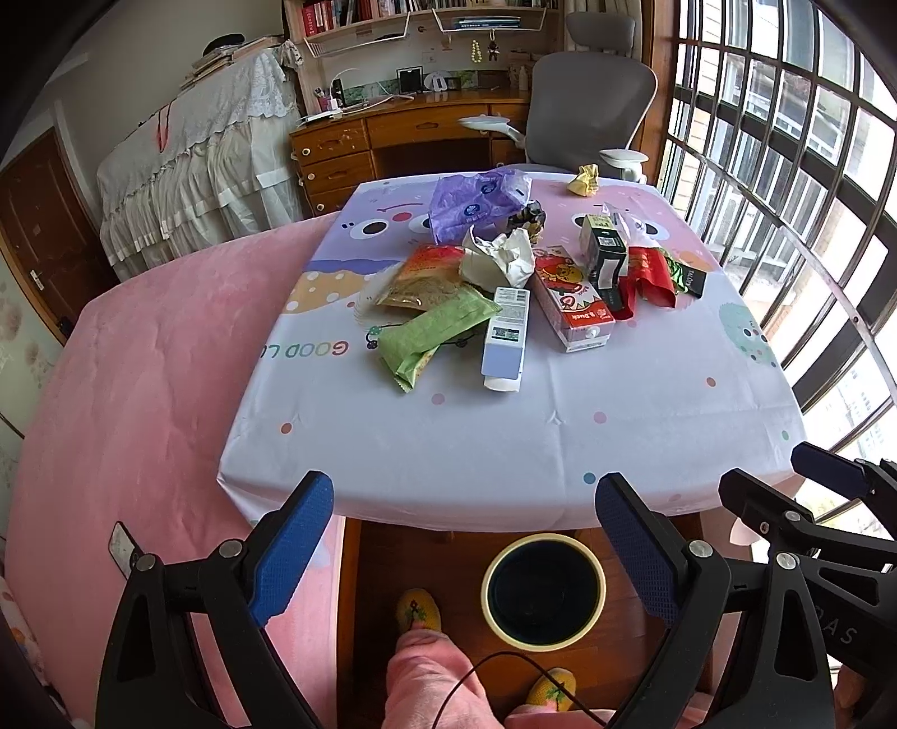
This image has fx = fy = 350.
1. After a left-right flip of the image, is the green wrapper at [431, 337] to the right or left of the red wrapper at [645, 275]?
right
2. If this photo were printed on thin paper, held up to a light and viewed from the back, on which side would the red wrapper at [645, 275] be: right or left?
left
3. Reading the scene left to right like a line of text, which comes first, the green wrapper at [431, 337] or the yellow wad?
the green wrapper
